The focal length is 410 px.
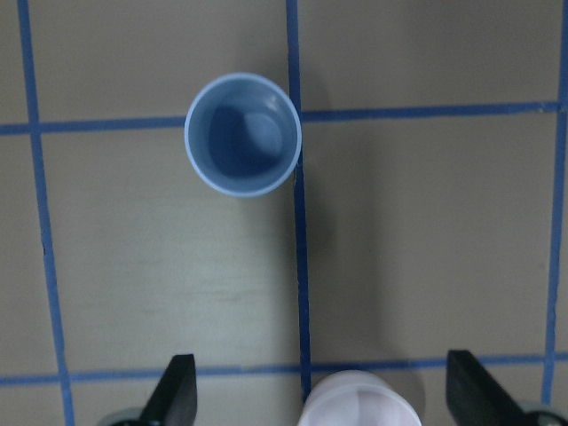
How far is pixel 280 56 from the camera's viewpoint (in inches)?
14.31

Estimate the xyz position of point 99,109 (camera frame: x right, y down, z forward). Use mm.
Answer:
(-168, -95, 370)

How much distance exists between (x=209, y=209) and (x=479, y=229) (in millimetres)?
254

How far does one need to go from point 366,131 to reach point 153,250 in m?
0.227

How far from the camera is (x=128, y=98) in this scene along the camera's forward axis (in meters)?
0.369

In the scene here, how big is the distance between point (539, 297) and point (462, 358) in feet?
1.045

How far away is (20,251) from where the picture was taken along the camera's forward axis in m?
0.389

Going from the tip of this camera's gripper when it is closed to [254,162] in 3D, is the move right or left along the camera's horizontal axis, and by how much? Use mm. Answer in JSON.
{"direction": "left", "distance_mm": 42}

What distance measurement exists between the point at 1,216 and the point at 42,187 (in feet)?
0.162

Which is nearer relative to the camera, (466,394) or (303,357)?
(466,394)

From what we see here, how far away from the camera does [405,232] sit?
0.386 meters

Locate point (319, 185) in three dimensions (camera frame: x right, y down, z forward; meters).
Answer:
(0.031, -0.027, 0.380)

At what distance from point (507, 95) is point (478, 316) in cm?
20.7

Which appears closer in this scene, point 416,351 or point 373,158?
point 373,158

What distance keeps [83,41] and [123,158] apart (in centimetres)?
10.6

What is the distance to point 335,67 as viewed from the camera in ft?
1.197

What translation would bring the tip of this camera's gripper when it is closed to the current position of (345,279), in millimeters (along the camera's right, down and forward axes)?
(44, 4, 232)

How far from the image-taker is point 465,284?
0.392 meters

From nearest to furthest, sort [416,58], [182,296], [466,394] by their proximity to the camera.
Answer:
[466,394] → [416,58] → [182,296]

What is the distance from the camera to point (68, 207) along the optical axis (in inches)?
15.08

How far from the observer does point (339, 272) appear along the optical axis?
1.285 feet

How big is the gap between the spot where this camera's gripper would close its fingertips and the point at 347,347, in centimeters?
25.6

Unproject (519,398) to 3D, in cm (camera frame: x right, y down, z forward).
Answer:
(23.2, 18.4, 40.8)

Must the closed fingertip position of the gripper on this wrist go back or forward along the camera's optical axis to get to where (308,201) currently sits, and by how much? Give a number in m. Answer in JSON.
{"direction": "forward", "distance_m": 0.222}

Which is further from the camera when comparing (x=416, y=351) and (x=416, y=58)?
(x=416, y=351)

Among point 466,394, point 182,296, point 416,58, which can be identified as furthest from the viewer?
point 182,296

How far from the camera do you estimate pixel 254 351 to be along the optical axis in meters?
0.403
